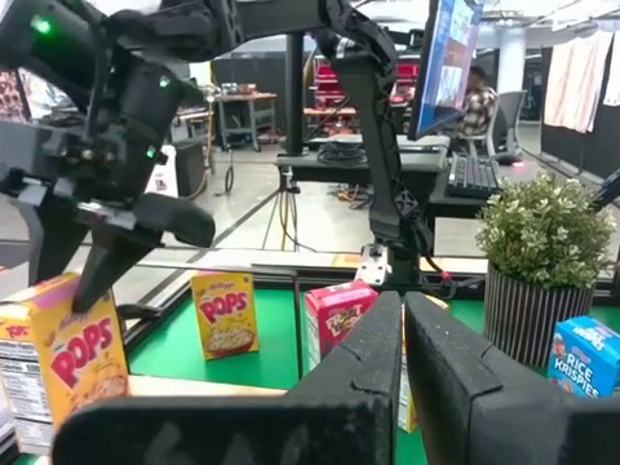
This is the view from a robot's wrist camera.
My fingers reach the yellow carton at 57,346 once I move 9.2 inches left, 4.8 inches down and 6.2 inches forward.
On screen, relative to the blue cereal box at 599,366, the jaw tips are higher.
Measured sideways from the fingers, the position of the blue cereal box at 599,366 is 7.6 inches right.
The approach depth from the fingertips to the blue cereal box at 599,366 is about 8.0 inches.
